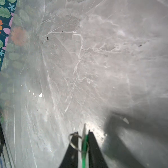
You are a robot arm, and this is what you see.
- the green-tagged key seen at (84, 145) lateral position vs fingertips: right by 0.003 m
